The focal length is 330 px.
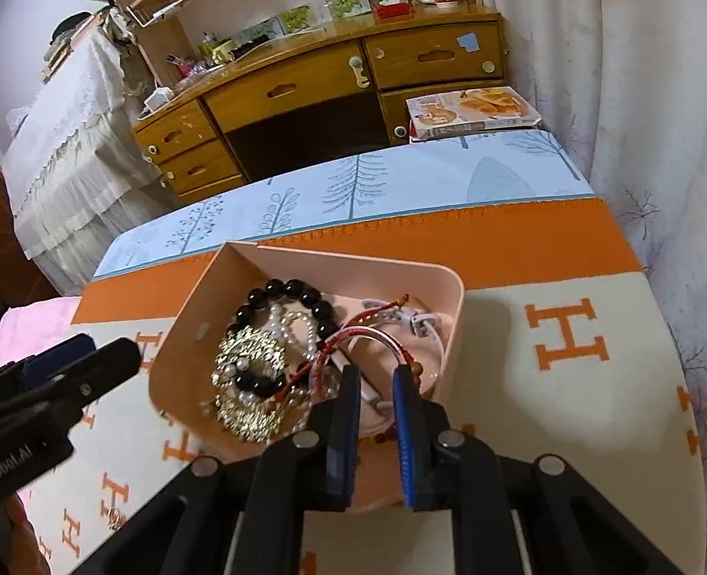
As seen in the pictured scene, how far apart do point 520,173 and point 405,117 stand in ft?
2.127

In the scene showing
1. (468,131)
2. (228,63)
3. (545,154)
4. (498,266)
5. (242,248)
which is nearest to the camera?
(498,266)

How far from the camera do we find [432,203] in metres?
0.265

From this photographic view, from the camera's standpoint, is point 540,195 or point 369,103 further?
point 369,103

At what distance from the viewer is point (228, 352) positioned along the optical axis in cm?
20.3

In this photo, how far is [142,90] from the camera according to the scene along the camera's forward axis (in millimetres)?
933

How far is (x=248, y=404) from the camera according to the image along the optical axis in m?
0.193

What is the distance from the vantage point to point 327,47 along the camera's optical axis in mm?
662

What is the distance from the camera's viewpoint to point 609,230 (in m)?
0.191

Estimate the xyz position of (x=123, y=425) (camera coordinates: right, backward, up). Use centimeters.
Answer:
(-20.9, -22.4, -12.2)

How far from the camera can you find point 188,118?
0.843 meters

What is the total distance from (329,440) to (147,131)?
120.7 centimetres

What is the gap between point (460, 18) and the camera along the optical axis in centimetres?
54.9

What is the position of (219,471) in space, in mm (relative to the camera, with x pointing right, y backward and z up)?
(-31, -62, -41)

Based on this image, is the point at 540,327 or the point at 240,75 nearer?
the point at 540,327

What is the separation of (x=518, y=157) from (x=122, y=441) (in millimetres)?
450

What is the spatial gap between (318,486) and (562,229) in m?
0.234
